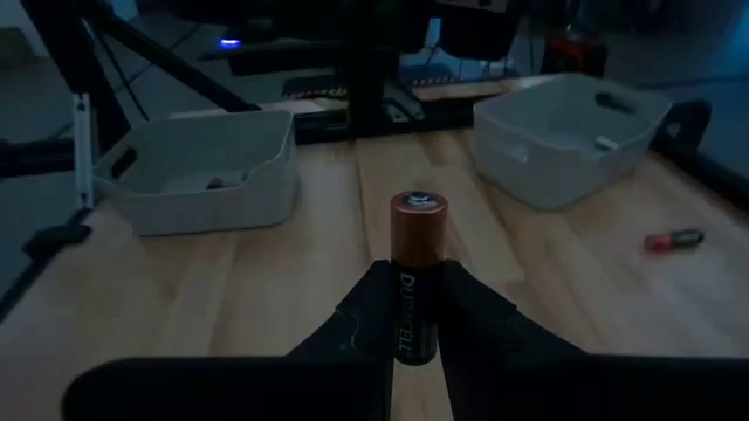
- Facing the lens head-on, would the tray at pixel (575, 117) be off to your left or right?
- Left.
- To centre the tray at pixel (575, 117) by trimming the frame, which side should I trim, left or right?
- Left.
